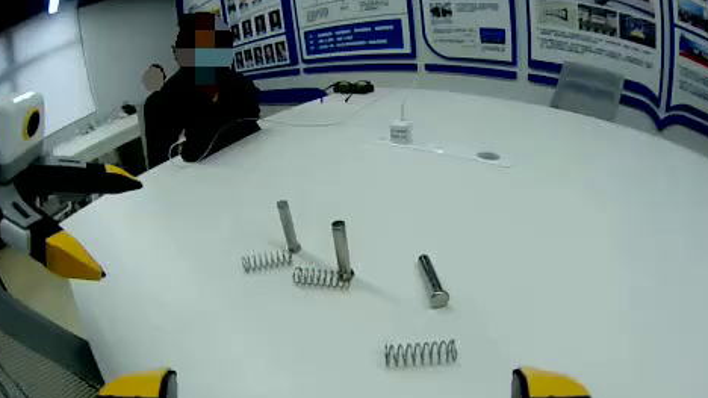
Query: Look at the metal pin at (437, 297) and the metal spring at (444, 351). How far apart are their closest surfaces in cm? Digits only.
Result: 3.3
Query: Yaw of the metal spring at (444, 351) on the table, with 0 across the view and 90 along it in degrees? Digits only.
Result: 0
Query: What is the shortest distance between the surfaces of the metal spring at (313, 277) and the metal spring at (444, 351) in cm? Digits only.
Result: 7.9
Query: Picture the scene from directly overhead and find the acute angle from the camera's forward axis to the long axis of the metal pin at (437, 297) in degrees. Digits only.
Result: 1
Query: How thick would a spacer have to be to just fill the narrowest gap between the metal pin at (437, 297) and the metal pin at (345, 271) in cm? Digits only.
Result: 5.9
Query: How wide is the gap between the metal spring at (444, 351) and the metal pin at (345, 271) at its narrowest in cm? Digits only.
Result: 8.5
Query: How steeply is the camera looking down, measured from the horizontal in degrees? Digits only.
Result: 28
